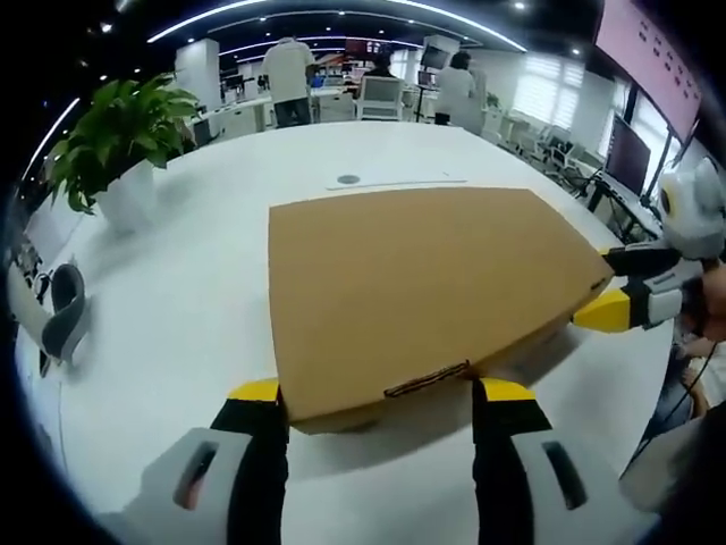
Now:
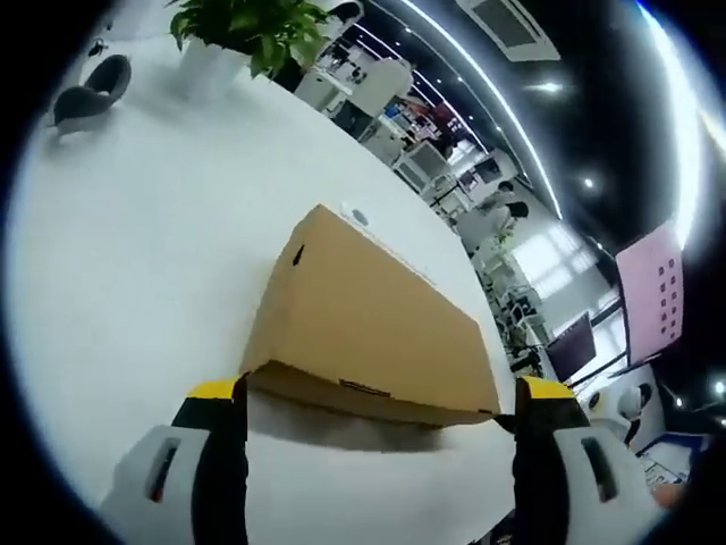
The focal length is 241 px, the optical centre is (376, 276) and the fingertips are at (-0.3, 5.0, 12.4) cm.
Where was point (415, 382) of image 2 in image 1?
[499, 311]
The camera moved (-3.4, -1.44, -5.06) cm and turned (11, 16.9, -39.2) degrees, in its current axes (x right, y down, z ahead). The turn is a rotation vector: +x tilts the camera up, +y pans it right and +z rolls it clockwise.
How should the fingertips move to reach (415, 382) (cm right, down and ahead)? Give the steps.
In image 1: (499, 311)
Lens distortion: small
Corrected for the turn = (499, 311) rotated by (-11, -16.9, 39.2) degrees = (367, 400)
Parallax in x = 367 - 415 = -48 px
Pixels from centre = 367 - 376 = -9 px
Depth = (focal length × move right - pixels from centre × move ahead) / parallax = (241 × (-3.4) - (-9) × (-5.06)) / (-48) = (-819.4 - 45.54) / (-48) = -864.94 / (-48) = 18.0 cm
Right of the camera ≈ 3.1 cm
Down from the camera ≈ 8.5 cm
From the fingertips = (right, down, depth) - fingertips = (3.1, 8.5, 18.0) - (-0.3, 5.0, 12.4) = (3.4, 3.5, 5.6) cm
Between the fingers? no
